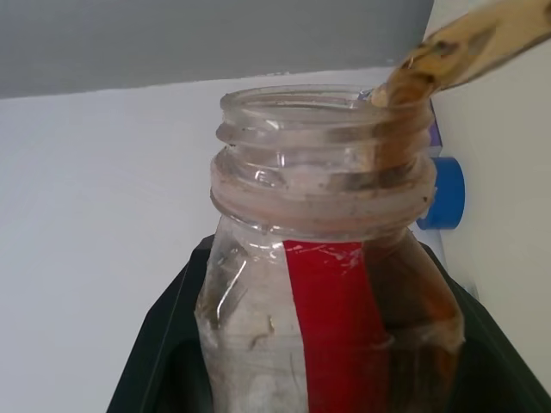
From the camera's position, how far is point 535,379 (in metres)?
0.061

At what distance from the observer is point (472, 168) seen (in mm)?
477

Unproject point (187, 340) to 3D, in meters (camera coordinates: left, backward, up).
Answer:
(0.016, -0.061, -0.024)

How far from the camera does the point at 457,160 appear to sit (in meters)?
0.528

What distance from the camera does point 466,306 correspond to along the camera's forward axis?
0.237 ft

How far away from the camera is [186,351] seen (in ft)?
0.201

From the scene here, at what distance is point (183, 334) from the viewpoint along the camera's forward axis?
62 mm

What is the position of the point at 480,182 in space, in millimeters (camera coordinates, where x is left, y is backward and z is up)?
(-273, -454, 32)

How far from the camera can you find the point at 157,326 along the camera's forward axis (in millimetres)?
64

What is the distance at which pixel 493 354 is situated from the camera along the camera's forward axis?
0.210ft

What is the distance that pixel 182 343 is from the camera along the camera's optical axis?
0.200 feet

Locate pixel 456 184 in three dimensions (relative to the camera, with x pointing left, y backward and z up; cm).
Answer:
(-26.5, -50.1, 3.2)
